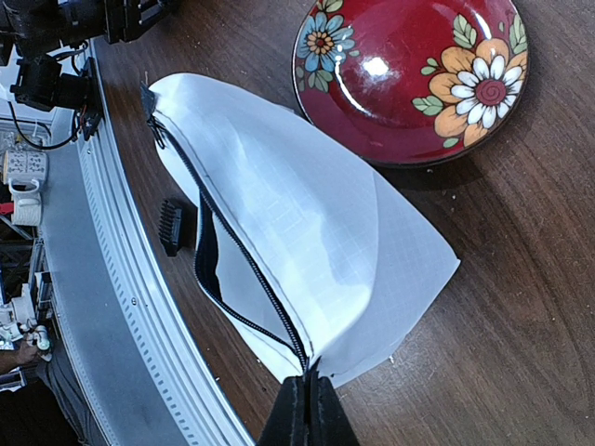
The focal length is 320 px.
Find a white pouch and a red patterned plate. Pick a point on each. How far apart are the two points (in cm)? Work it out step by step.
White pouch: at (321, 264), depth: about 11.0 cm
Red patterned plate: at (410, 81), depth: about 17.7 cm
Offset in the image plane: about 12.0 cm
Depth offset = 17.7 - 11.0 = 6.7 cm
Distance = sqrt(offset in the image plane^2 + depth offset^2) = sqrt(12.0^2 + 6.7^2) = 13.7 cm
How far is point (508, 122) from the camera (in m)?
0.15
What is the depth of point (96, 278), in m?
0.43
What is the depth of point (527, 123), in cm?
14.7
